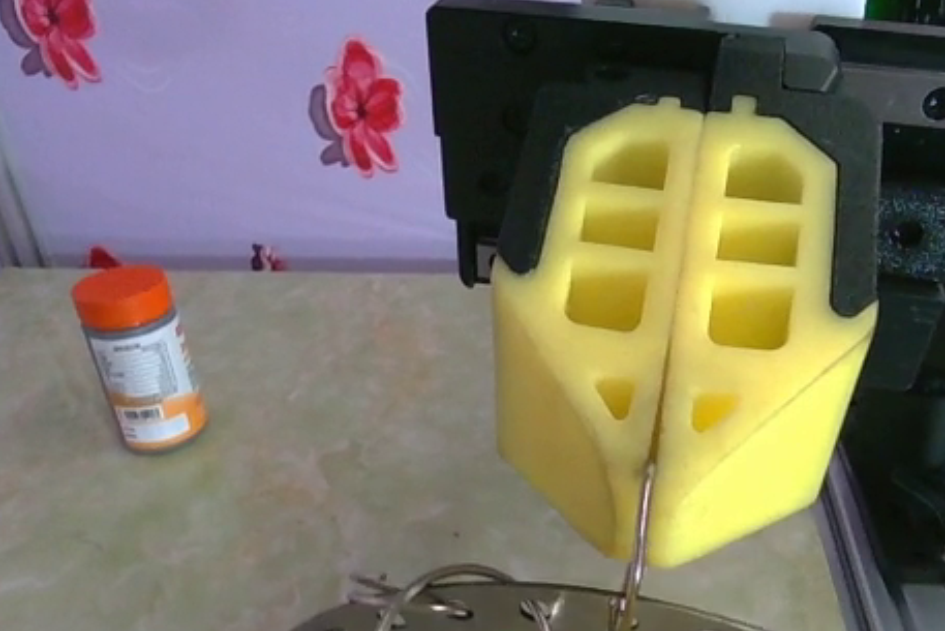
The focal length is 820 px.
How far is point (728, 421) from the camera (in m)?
0.097
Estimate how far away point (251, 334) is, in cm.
65.0
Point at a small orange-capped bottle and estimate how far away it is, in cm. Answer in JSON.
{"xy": [125, 305], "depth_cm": 46.3}
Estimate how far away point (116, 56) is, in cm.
72.0
